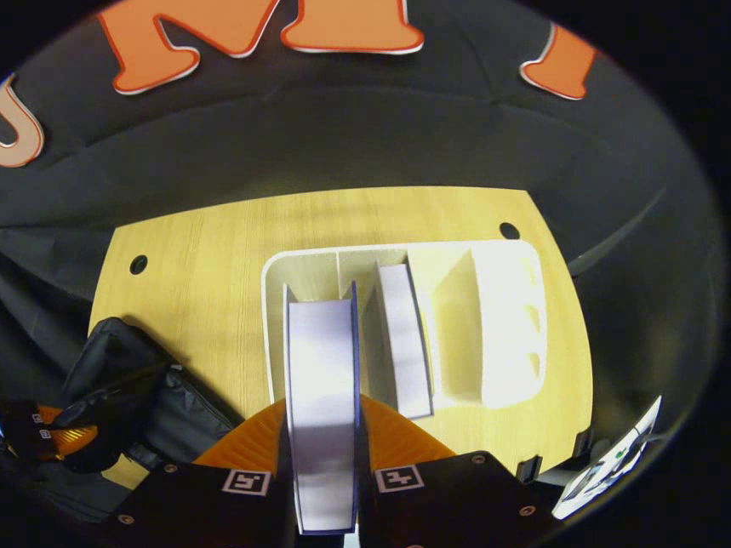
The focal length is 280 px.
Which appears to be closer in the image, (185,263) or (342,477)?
(342,477)

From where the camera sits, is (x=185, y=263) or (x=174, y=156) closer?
(x=174, y=156)

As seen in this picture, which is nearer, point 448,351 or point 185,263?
point 448,351

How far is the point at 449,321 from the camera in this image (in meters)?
0.401

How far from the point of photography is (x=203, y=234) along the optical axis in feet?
1.686

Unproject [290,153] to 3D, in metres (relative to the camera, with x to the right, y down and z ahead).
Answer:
(-0.116, -0.232, 0.410)

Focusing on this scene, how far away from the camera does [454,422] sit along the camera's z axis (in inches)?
14.74

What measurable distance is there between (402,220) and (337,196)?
0.496 feet

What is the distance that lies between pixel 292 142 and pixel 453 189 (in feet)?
1.257

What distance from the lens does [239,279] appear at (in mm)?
473

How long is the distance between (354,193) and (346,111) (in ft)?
0.841

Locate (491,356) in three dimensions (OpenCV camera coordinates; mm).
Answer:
(154, 106, 291)

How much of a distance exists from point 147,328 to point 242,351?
22.9 cm

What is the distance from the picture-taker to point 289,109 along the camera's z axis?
0.304 meters

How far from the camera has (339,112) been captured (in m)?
0.326

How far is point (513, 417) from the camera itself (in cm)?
37.9

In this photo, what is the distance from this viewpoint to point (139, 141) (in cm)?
26.8

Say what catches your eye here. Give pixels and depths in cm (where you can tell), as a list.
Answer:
- book [321,389]: 12.2 cm
- schoolbag [125,389]
